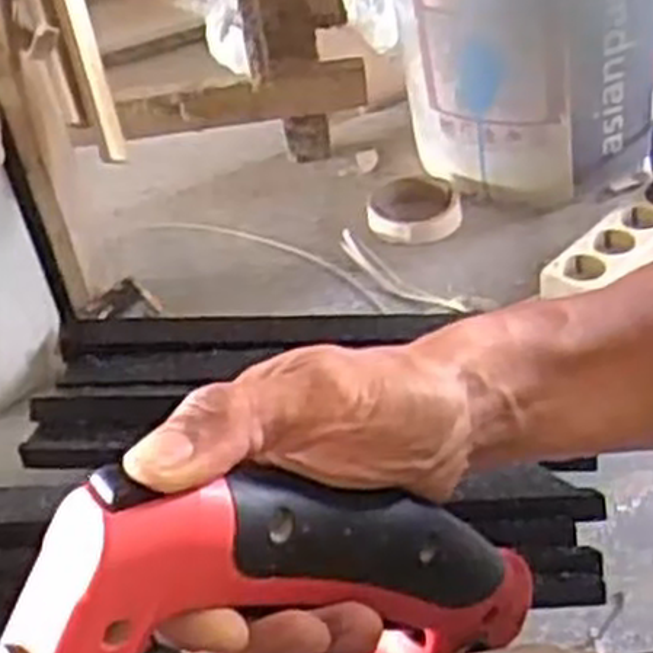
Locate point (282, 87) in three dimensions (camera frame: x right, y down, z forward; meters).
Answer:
(-0.043, -0.236, 1.088)

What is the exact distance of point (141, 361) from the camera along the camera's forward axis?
892 millimetres

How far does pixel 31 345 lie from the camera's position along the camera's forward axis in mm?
942

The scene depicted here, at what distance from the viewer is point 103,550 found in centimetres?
29.6

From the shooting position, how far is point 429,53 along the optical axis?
1.00 meters

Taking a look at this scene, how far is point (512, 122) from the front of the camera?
982 mm

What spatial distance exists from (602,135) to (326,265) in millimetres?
280

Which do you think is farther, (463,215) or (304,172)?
(304,172)

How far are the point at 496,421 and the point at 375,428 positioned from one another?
2.81 inches

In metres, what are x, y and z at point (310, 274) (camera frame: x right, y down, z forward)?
(-0.014, -0.048, 1.012)

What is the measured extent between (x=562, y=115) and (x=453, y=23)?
127 millimetres

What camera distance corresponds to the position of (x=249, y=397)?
1.055 ft

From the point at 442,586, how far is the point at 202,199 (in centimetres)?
81.6

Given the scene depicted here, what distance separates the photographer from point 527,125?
98.1cm

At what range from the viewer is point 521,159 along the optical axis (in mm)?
1007

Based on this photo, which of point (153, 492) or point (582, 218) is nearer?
point (153, 492)

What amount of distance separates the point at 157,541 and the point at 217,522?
0.02 metres

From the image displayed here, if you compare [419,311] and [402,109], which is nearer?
[419,311]

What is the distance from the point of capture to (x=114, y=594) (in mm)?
300

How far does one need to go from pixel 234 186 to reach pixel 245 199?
35 millimetres

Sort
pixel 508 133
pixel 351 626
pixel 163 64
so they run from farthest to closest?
pixel 163 64 → pixel 508 133 → pixel 351 626

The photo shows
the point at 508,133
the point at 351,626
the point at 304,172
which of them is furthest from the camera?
the point at 304,172

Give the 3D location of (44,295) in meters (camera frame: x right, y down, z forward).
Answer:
(-0.237, -0.026, 0.948)
